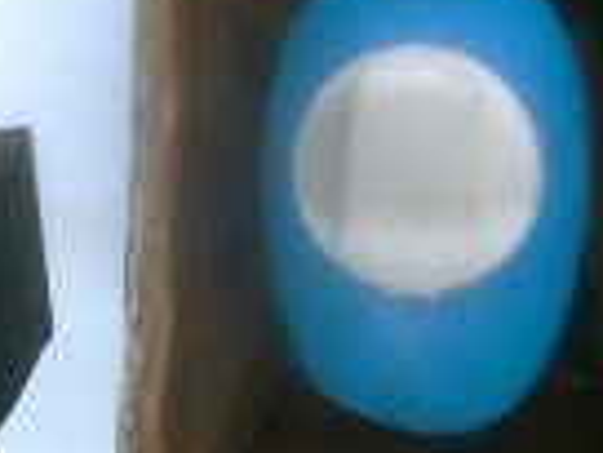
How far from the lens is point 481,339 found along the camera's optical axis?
5.59 inches

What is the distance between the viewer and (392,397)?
0.15 metres

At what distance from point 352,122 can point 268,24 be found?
0.372ft

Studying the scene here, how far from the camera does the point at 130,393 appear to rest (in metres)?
0.17

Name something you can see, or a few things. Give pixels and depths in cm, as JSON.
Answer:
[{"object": "bottle", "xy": [423, 188], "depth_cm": 11.6}, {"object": "box", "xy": [197, 246], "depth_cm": 17.9}]

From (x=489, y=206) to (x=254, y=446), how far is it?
0.13 metres

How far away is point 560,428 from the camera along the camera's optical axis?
23.4 centimetres

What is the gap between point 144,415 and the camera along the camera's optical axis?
165 mm

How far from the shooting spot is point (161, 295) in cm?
16.4

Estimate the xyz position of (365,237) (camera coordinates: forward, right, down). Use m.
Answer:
(0.120, 0.008, 0.001)

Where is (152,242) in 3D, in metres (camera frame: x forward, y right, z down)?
(0.162, -0.024, 0.002)

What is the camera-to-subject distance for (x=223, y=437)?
20.5 cm

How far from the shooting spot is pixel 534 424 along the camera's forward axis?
0.24 metres

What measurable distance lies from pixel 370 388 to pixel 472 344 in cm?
1.7
